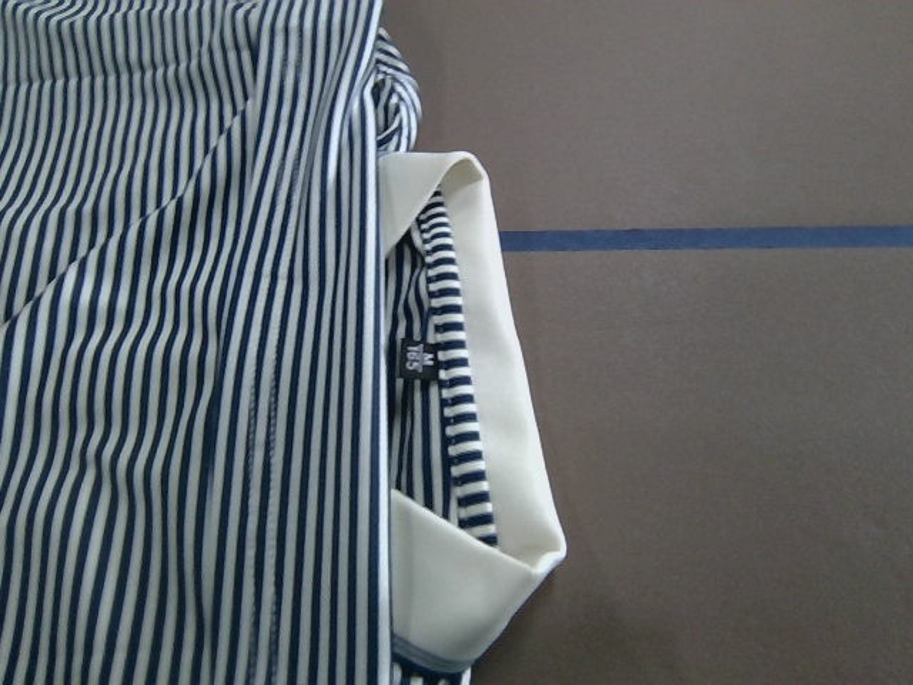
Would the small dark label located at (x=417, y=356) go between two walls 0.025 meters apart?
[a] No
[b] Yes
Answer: [b]
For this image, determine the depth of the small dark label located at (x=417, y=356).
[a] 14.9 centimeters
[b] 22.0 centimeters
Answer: [b]
